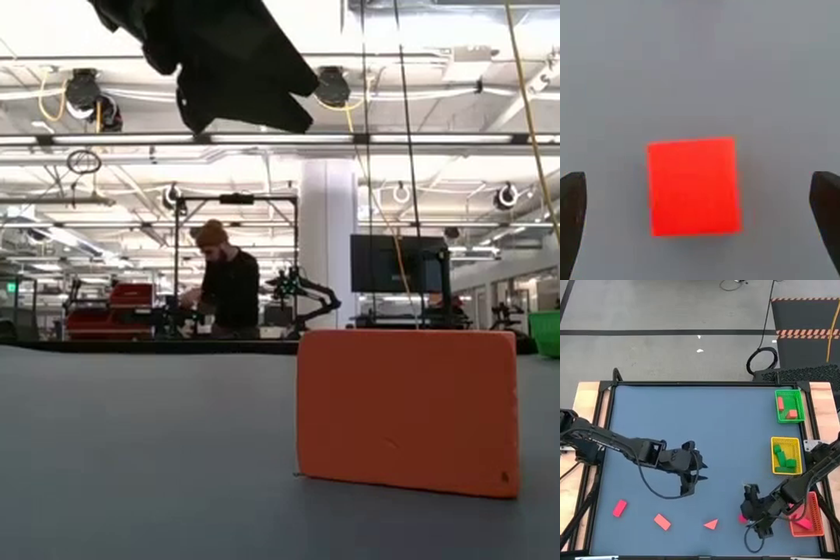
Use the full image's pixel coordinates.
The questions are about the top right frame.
the red cube located at [692, 185] camera range (centimetres): 13
depth at the point at [590, 179] (centimetres): 16
depth reading for the point at [814, 241] (centimetres): 15
Distance (the point at [814, 241], the red cube located at [692, 185]) (centimetres): 6
depth reading for the point at [579, 223] (centimetres): 10
viewer distance to the point at [609, 112] (centimetres): 16
